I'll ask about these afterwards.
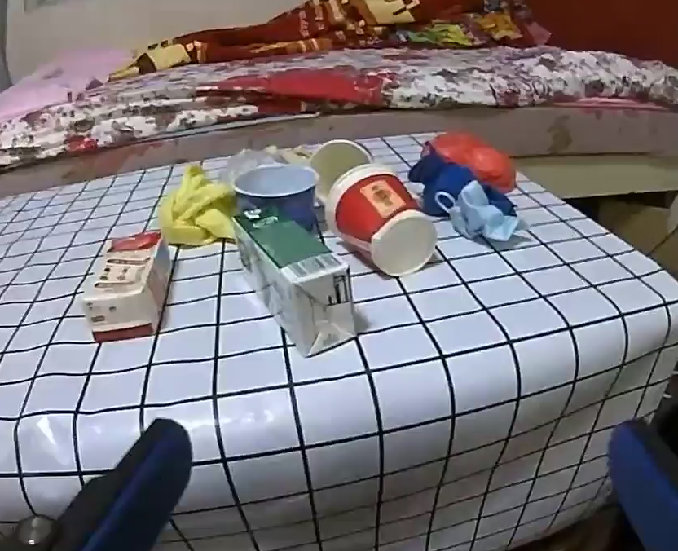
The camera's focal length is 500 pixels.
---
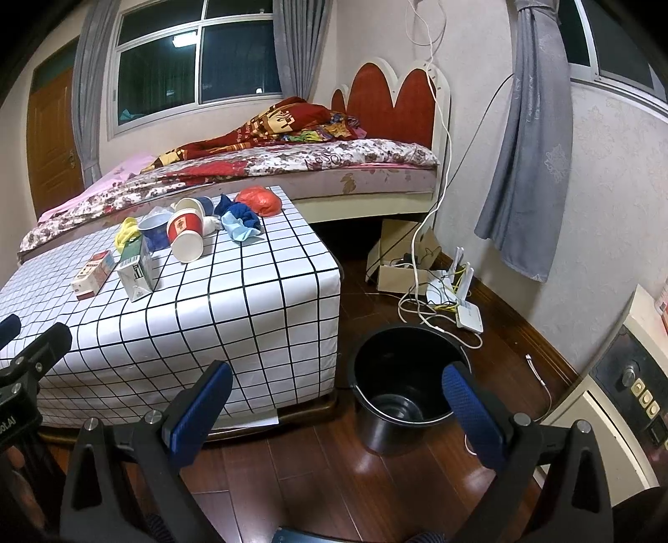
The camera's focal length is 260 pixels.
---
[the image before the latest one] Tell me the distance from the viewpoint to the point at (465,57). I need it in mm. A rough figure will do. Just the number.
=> 1207
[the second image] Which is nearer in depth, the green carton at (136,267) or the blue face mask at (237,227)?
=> green carton
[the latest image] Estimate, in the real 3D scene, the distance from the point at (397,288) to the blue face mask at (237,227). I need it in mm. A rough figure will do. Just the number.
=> 738
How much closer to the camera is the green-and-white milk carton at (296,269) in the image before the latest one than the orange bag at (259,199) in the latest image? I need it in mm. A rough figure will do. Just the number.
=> 204
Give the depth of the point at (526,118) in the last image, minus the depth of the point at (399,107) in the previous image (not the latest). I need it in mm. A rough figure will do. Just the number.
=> -357
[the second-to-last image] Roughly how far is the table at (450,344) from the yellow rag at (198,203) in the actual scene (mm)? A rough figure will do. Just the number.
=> 275
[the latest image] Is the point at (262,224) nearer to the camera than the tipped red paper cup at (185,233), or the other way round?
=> tipped red paper cup at (185,233)
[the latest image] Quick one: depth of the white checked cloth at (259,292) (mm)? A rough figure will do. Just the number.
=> 302
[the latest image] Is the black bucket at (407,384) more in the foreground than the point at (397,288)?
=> Yes.
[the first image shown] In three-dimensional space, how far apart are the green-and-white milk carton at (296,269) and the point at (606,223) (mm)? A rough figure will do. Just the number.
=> 1054
